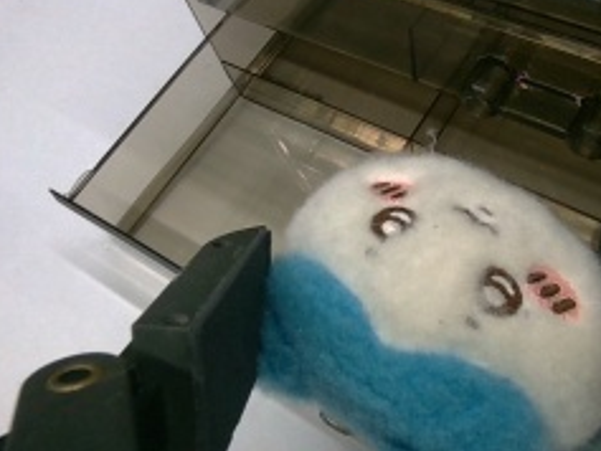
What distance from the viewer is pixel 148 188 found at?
18.9 cm

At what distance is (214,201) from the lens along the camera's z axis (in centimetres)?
18.7

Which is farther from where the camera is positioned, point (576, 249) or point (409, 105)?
point (409, 105)

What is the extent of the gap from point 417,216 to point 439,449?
3.1 cm

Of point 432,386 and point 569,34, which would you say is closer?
point 432,386

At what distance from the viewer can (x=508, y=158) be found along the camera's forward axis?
16.5 cm

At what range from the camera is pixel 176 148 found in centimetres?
19.0

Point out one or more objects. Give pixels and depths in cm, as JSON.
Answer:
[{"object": "white-and-blue plush toy", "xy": [439, 333], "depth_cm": 6.9}]

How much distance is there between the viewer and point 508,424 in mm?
66

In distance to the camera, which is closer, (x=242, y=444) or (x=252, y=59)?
(x=242, y=444)

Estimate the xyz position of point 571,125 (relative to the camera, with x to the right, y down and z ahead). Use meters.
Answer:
(0.057, -0.021, 0.109)

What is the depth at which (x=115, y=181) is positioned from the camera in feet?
0.577

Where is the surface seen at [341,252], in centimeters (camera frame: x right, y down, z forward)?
(0.6, 0.4, 7.9)

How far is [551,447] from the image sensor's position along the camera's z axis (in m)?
0.068

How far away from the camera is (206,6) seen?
0.583ft

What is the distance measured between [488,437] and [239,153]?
0.473 ft

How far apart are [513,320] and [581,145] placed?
0.058m

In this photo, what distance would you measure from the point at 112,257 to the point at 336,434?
0.307ft
